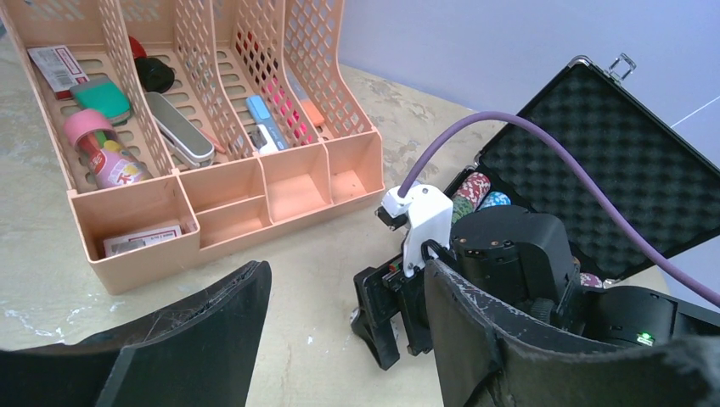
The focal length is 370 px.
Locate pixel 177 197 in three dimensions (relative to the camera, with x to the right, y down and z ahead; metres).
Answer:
(-0.183, -0.010, 0.354)

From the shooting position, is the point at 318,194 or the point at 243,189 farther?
the point at 318,194

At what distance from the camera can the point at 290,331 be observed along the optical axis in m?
0.394

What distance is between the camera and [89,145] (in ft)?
1.198

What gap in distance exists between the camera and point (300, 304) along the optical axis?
412mm

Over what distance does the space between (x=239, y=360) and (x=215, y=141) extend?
40.2 cm

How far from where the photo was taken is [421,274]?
0.325m

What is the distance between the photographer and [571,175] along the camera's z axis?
1.764 feet

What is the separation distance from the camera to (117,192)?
313 millimetres

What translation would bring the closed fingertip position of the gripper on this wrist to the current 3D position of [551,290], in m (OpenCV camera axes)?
(0.122, 0.026, 0.075)

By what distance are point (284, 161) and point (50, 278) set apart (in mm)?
246

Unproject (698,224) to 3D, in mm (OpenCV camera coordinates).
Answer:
(446, 23, 483)

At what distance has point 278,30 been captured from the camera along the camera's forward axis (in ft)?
1.393

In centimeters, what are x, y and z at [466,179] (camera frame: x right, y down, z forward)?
(15.8, -4.3, 57.1)

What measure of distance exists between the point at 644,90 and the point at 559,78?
373mm

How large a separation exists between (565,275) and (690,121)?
795mm

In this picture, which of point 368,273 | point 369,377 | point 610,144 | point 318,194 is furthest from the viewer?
point 610,144

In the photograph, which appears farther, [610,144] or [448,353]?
[610,144]

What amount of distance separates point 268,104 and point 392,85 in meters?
0.263

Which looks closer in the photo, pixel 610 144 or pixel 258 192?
pixel 258 192

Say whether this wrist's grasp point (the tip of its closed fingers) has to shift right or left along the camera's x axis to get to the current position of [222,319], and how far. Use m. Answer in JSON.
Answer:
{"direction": "left", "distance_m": 0.031}

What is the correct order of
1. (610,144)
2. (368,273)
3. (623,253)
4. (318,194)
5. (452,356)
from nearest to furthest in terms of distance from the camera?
(452,356), (368,273), (318,194), (610,144), (623,253)

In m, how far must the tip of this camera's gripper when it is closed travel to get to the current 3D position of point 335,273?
0.305

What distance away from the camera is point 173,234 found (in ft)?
1.239

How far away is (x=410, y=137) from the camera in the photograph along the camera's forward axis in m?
0.623

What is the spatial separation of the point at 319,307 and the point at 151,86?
340 millimetres

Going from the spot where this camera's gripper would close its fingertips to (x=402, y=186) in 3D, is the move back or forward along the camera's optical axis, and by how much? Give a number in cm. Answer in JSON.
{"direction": "forward", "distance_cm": 14.9}
